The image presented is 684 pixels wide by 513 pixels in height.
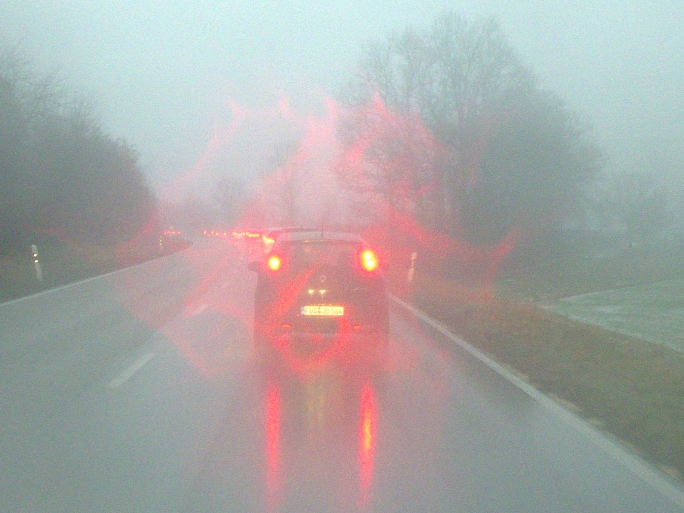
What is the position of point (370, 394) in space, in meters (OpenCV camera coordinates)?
(0.33, 1.59, 18.12)

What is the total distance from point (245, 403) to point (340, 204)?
8.41ft

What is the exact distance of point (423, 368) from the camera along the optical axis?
60.0 feet

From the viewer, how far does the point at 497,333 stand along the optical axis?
73.2 ft

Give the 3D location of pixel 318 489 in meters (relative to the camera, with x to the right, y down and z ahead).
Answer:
(-0.27, 2.67, 18.10)

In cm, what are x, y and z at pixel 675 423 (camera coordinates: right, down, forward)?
(256, 128, 1201)

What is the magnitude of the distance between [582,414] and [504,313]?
12.3m

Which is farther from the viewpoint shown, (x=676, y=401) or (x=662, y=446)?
(x=676, y=401)

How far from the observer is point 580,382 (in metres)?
15.2

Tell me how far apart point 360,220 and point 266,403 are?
2390 mm

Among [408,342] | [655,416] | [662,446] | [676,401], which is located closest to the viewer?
[662,446]

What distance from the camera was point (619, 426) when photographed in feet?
39.8

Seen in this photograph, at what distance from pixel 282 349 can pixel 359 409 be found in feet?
3.72

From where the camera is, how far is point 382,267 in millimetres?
18241

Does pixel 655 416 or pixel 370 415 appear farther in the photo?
pixel 370 415

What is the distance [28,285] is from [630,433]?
29.3m

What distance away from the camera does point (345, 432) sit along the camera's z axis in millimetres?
18184

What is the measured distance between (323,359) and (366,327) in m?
0.62

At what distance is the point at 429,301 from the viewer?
18.3 m

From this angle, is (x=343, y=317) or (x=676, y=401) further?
(x=343, y=317)

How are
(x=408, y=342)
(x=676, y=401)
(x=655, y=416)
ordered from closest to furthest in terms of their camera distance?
1. (x=655, y=416)
2. (x=676, y=401)
3. (x=408, y=342)

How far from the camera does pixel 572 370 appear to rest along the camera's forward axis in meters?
16.2

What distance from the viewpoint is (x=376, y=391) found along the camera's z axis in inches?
718
